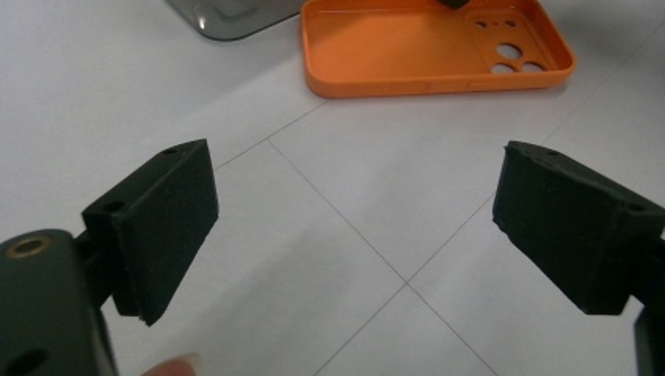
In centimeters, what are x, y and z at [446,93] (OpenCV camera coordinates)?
(6.3, -5.3, 18.9)

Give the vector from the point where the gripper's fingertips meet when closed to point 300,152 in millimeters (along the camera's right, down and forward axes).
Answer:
(-20, -12, 56)

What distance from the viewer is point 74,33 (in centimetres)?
19.3

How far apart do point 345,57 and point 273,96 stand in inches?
1.99

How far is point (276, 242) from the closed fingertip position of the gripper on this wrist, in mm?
50

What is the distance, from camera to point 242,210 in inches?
5.75

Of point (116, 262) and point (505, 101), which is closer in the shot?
point (116, 262)

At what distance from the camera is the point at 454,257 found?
0.470ft

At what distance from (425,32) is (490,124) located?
76 mm

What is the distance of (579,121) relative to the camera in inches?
7.52

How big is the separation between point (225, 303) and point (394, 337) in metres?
0.06

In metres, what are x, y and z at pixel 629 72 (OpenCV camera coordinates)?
(0.191, -0.074, 0.217)

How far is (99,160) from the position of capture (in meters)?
0.15

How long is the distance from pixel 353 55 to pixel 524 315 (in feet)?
0.52

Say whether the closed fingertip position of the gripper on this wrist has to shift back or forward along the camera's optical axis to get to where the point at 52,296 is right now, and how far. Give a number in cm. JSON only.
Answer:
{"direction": "back", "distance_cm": 5.6}

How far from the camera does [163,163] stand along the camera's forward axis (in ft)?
0.27

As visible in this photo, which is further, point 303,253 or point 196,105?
point 196,105

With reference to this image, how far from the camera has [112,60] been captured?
0.606 feet

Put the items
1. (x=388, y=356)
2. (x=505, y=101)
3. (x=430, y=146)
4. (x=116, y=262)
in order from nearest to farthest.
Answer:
1. (x=116, y=262)
2. (x=388, y=356)
3. (x=430, y=146)
4. (x=505, y=101)

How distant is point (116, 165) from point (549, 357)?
0.638 feet

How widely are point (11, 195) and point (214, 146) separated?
8.3cm

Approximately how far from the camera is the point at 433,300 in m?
0.13

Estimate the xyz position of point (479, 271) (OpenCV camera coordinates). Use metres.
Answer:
(0.061, 0.035, 0.141)

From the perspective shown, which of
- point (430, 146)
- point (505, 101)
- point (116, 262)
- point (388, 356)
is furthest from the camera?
point (505, 101)

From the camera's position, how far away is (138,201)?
67 mm

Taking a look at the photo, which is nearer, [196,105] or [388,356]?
[388,356]

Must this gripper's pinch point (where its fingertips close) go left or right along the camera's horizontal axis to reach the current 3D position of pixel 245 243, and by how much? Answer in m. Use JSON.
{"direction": "left", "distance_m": 0.040}
